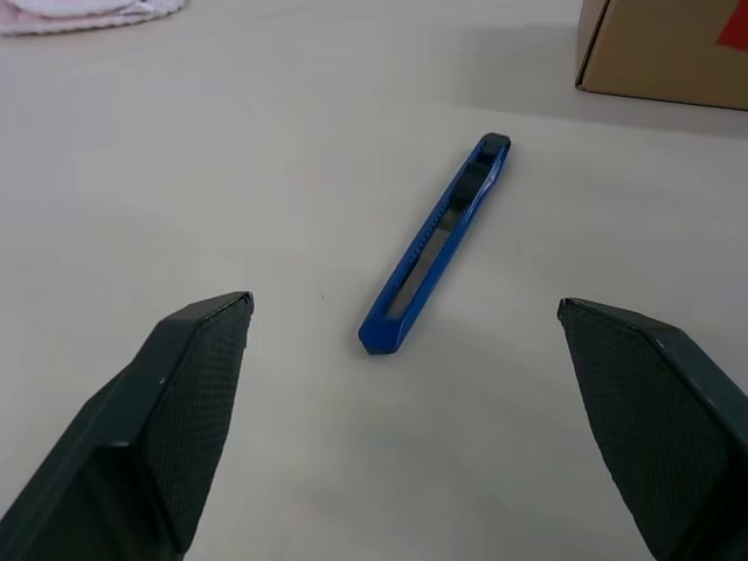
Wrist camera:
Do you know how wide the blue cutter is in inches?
Around 0.6 inches.
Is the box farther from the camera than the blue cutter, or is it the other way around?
The box.
